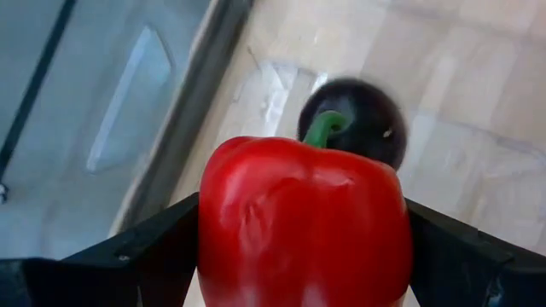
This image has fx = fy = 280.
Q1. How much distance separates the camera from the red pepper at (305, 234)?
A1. Around 74 millimetres.

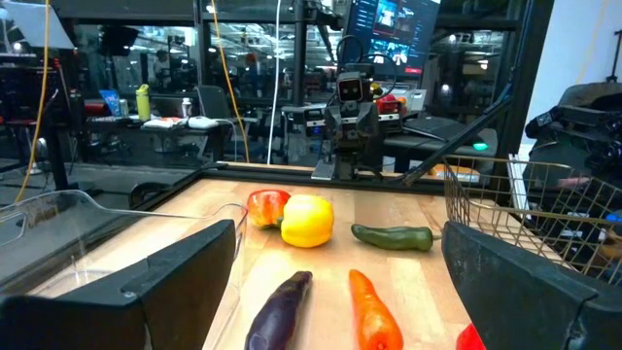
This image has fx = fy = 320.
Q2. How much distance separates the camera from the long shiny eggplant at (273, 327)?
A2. Around 275 millimetres.

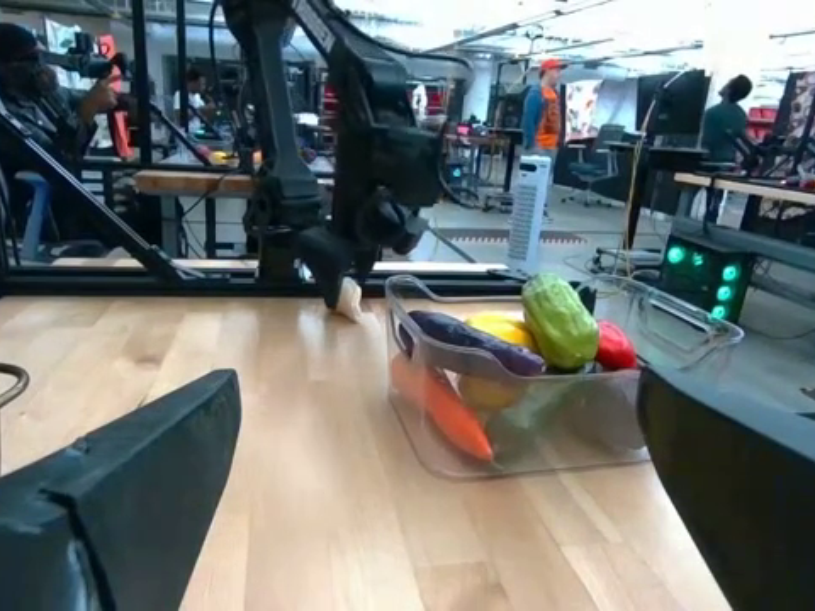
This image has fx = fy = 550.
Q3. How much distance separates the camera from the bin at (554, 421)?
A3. Around 395 millimetres.

